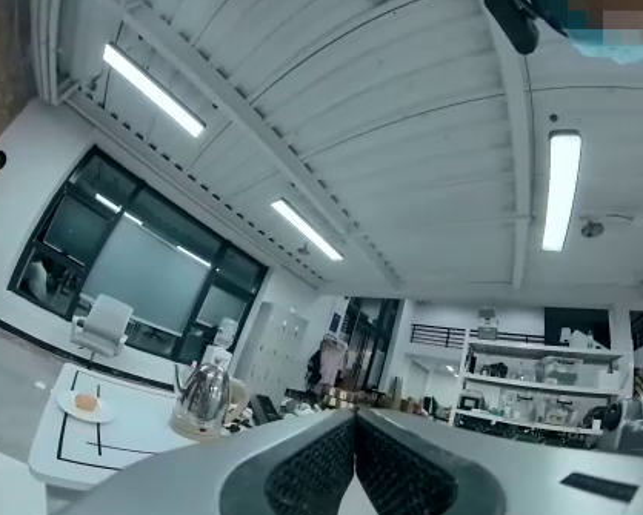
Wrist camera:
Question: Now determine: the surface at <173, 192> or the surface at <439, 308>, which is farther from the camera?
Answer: the surface at <439, 308>

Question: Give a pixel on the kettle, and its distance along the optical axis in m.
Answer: <203, 397>, 0.53 m

